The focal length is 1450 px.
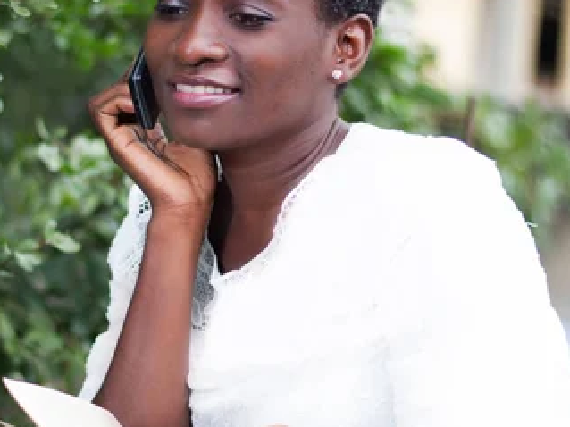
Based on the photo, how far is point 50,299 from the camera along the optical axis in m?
3.62

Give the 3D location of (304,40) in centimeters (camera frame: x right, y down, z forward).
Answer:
(3, -27, 222)

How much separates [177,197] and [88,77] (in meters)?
2.12

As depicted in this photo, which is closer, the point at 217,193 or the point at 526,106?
the point at 217,193

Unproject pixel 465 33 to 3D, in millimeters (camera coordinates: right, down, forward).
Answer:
(1792, -1793, 14431)

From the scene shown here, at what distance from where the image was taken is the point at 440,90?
15.2ft

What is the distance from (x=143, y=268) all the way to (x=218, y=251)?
0.16 metres

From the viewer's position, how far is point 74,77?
14.9 feet

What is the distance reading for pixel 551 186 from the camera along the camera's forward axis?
547 cm

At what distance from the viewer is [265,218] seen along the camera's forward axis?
2.38 m

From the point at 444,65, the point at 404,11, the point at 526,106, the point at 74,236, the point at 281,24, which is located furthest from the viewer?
the point at 444,65

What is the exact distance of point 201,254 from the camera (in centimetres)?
246

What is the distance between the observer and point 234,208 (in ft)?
8.00

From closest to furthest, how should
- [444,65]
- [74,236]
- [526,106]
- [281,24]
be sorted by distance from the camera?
[281,24], [74,236], [526,106], [444,65]

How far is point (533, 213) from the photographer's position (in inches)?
205

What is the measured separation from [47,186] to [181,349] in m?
1.57

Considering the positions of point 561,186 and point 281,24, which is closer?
point 281,24

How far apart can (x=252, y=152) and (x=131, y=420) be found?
0.47 meters

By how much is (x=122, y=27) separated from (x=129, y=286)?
1.52 meters

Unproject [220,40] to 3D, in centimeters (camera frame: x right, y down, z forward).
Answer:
(-10, -26, 220)

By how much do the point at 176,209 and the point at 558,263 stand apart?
7947mm

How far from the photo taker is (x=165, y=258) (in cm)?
235

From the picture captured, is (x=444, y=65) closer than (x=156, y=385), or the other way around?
(x=156, y=385)
